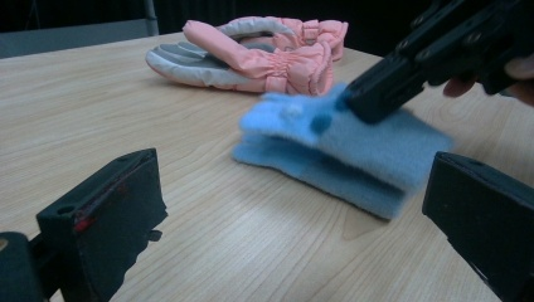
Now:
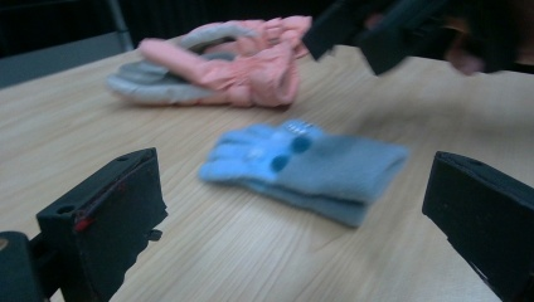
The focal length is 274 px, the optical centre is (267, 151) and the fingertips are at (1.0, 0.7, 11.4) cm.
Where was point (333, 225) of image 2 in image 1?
[366, 217]
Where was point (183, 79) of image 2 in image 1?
[221, 64]
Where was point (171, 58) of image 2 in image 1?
[213, 41]
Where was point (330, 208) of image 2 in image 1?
[366, 197]
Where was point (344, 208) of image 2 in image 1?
[381, 197]
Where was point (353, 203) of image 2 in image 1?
[392, 189]
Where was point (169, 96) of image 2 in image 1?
[206, 77]
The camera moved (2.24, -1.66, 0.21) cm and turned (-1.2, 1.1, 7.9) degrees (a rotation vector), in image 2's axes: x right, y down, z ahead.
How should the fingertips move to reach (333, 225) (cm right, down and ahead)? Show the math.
Match in image 1: (366, 217)
Lens distortion: small
Without the rotation = (366, 217) rotated by (1.2, -1.1, -7.9) degrees = (367, 197)
Shift in x = 367 - 333 = 34 px
Pixels from centre = 367 - 267 = 100 px
Depth = (focal length × move right - pixels from centre × move ahead) / shift = (274 × 2.24 - 100 × 0.21) / 34 = (613.76 - 21) / 34 = 592.76 / 34 = 17.4 cm
Right of the camera = (x - centre x) × depth / focal length = (333 - 267) × 17.4 / 274 = 4.2 cm
Down from the camera = (y - centre y) × depth / focal length = (225 - 151) × 17.4 / 274 = 4.7 cm
Offset = (right, down, depth) - fingertips = (4.2, 4.7, 17.4) - (1.0, 0.7, 11.4) = (3.2, 4.0, 6.0) cm
Between the fingers? no
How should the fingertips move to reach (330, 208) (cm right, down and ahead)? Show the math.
Match in image 1: (366, 197)
Lens distortion: small
Without the rotation = (366, 197) rotated by (1.2, -1.1, -7.9) degrees = (365, 177)
Shift in x = 365 - 330 = 35 px
Pixels from centre = 365 - 267 = 98 px
Depth = (focal length × move right - pixels from centre × move ahead) / shift = (274 × 2.24 - 98 × 0.21) / 35 = (613.76 - 20.58) / 35 = 593.18 / 35 = 16.9 cm
Right of the camera = (x - centre x) × depth / focal length = (330 - 267) × 16.9 / 274 = 3.9 cm
Down from the camera = (y - centre y) × depth / focal length = (208 - 151) × 16.9 / 274 = 3.5 cm
Offset = (right, down, depth) - fingertips = (3.9, 3.5, 16.9) - (1.0, 0.7, 11.4) = (2.9, 2.8, 5.5) cm
Between the fingers? no
